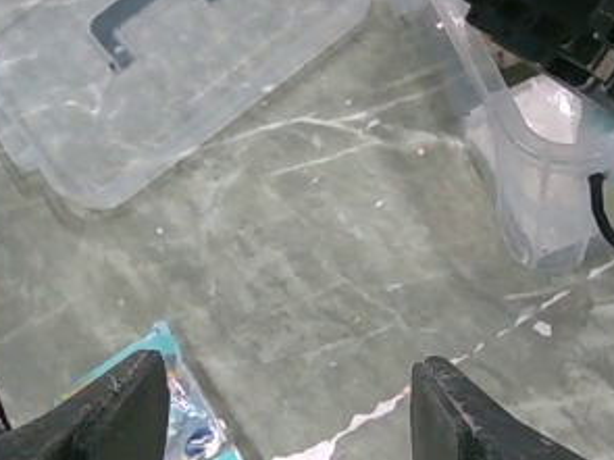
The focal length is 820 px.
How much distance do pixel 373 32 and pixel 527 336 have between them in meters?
0.198

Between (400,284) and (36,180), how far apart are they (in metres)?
0.225

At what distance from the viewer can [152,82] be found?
1.614 ft

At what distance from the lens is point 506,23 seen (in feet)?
0.935

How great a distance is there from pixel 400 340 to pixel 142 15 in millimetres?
265

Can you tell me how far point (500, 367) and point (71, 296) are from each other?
0.754ft

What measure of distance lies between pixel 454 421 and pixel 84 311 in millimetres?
364

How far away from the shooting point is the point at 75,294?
44.6 centimetres

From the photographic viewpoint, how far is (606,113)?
0.301 metres

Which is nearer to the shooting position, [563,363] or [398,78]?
[563,363]

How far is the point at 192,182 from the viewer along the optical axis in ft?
1.505

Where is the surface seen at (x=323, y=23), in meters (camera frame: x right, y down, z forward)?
(0.010, -0.120, 0.483)

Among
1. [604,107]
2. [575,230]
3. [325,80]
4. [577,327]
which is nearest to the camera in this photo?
[604,107]

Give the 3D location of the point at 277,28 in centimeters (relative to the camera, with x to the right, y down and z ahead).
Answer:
(-1.7, -11.8, 48.9)

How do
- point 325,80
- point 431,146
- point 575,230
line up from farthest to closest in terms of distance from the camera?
point 325,80 → point 431,146 → point 575,230

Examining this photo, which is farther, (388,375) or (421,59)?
(421,59)

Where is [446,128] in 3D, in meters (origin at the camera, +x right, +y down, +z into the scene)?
(0.075, -0.054, 0.439)

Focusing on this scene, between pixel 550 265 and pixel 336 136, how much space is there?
0.136m

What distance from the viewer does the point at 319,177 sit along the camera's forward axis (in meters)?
0.443

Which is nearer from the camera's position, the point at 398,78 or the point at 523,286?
the point at 523,286

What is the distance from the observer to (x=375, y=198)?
1.414 feet

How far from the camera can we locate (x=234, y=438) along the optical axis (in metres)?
0.394

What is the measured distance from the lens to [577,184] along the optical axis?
0.310 metres
